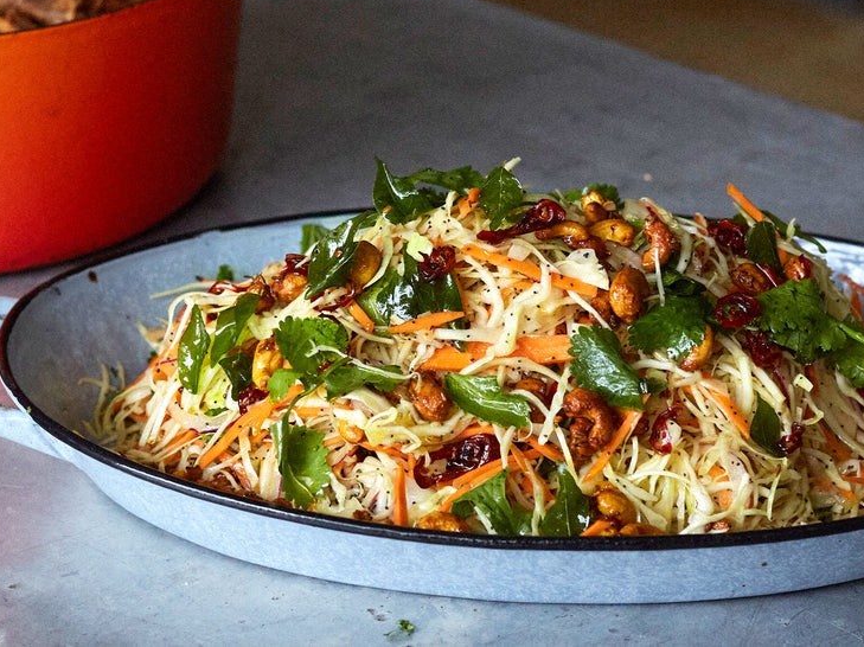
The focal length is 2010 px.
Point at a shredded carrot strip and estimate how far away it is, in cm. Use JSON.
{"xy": [522, 348], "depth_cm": 77.6}
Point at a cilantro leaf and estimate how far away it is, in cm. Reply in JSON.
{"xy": [821, 333], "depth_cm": 78.4}
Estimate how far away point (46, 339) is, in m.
0.86
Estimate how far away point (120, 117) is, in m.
0.97
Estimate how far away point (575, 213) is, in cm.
82.6
